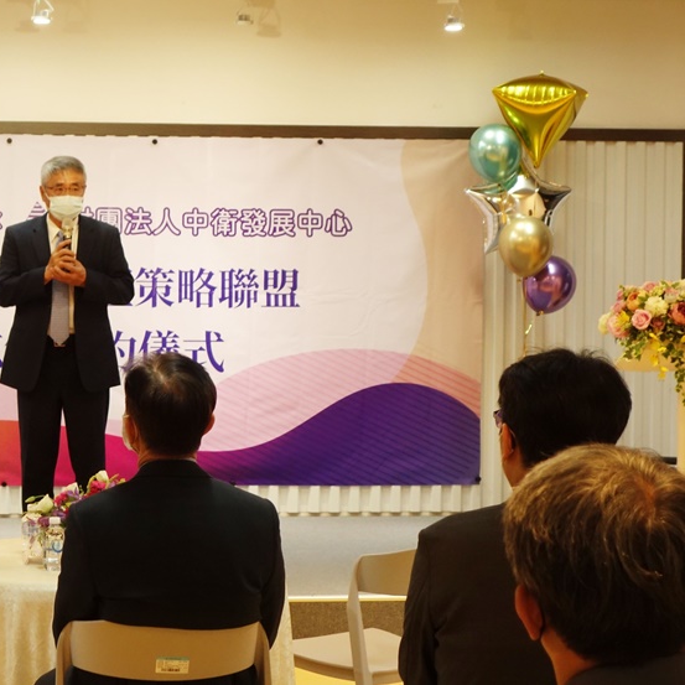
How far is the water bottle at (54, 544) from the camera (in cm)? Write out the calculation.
Edges: (56, 517), (50, 571)
True size ~ 14.3 cm
Apparent size = sqrt((56 - 50)**2 + (571 - 517)**2) = 54 px
Focal length ~ 2570 px
Distance = focal length * true size / apparent size = 2570 * 14.3 / 54 = 680.6 cm
